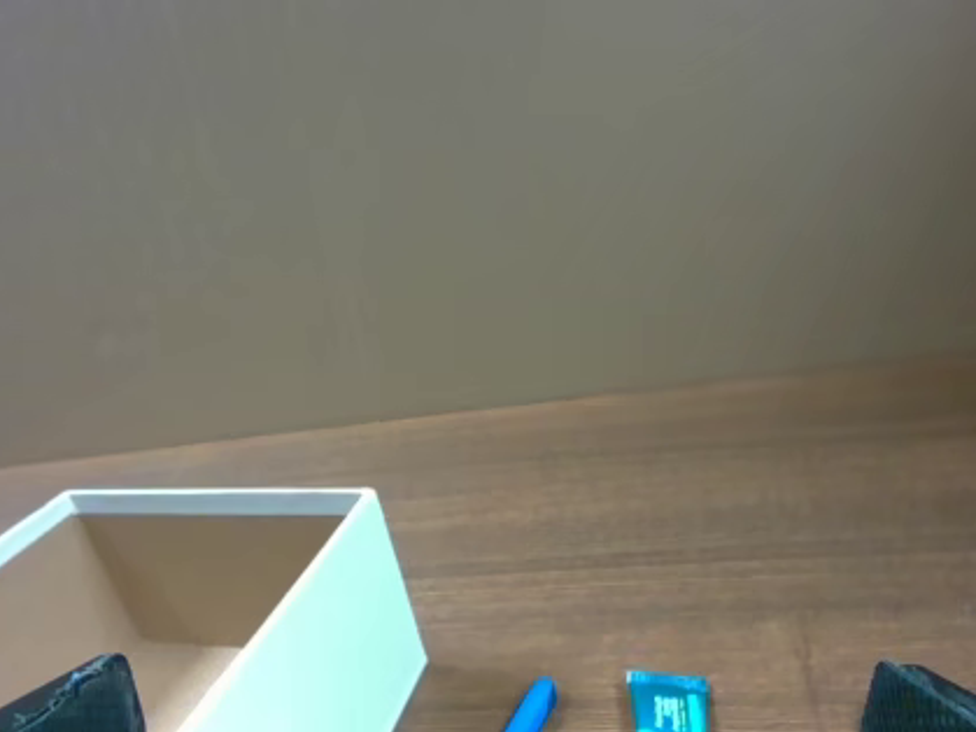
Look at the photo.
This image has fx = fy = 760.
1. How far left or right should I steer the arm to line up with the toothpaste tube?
right: 2.4 inches
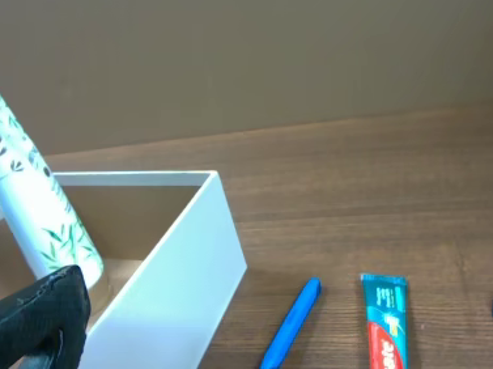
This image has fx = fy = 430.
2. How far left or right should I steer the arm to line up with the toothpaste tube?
right: 2.4 inches
